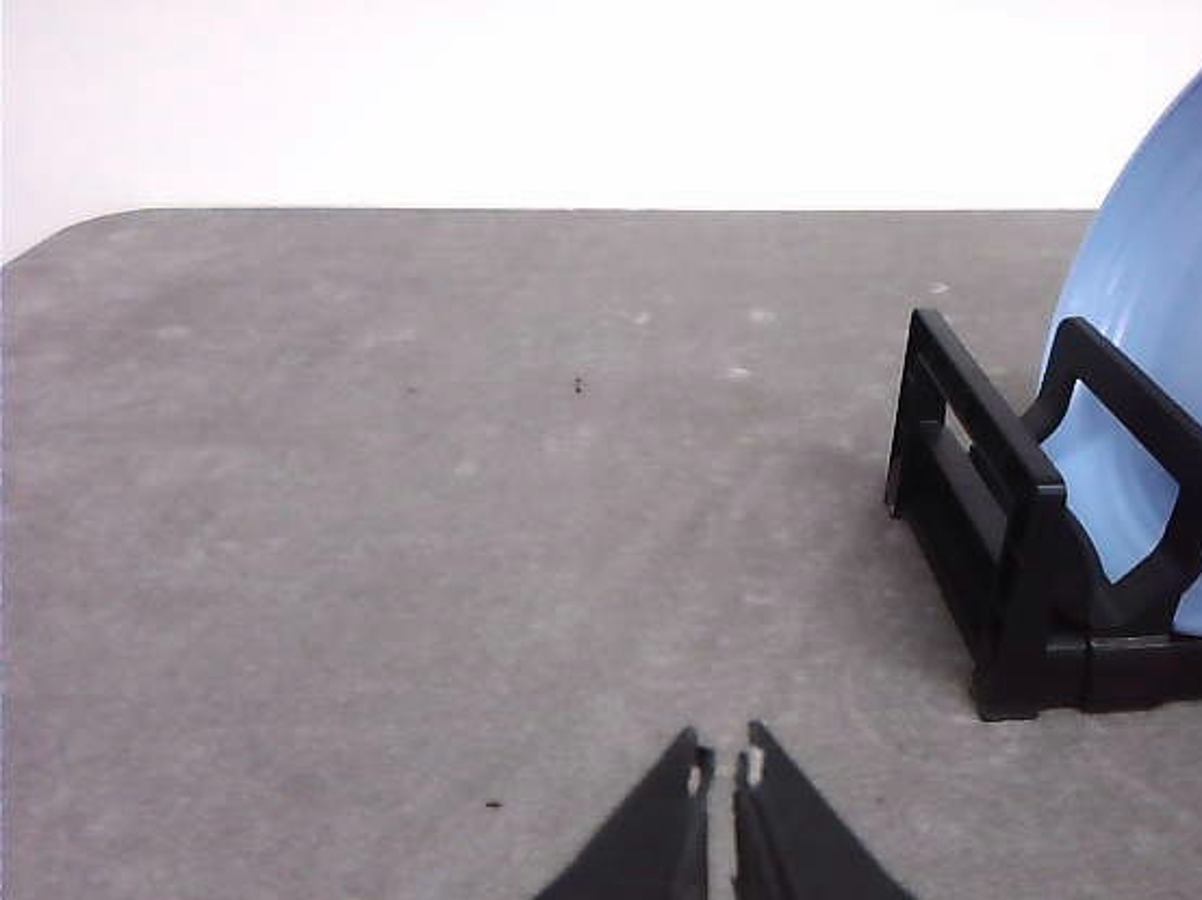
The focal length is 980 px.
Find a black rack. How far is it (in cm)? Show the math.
Pixel: (1064, 638)
Edges: (1123, 353), (1147, 708)
Size in the image = sqrt((1147 - 1123)**2 + (708 - 353)**2) = 356 px
Real size ~ 10.8 cm
Distance from the camera = focal length * real size / size in the image = 980 * 10.8 / 356 = 29.7 cm
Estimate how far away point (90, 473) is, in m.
0.39
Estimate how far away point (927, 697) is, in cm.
29.4
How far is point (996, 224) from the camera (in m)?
0.68
